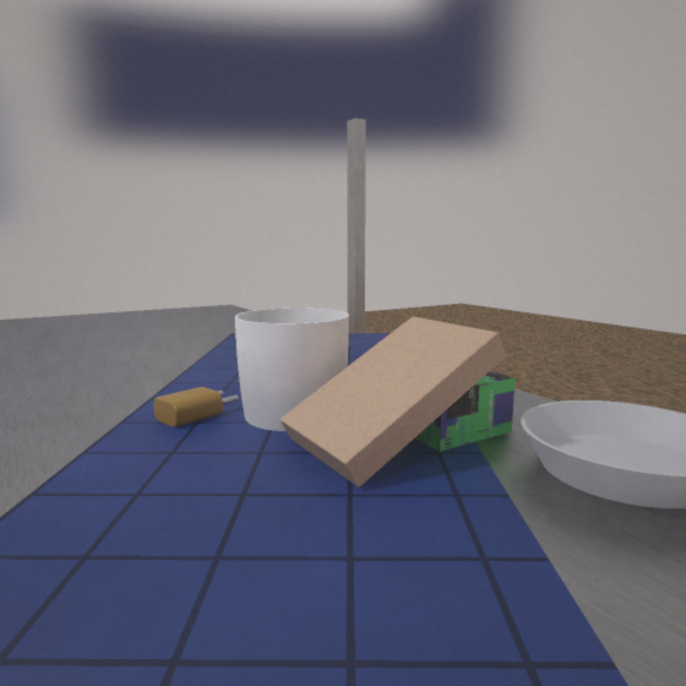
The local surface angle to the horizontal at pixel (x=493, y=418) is 90 degrees.
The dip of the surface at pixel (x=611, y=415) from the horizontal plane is 60 degrees.
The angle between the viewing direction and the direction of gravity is 79 degrees.
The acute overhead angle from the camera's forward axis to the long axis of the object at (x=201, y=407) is 41 degrees.
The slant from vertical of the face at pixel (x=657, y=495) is 30 degrees.
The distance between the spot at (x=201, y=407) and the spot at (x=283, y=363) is 3 inches.
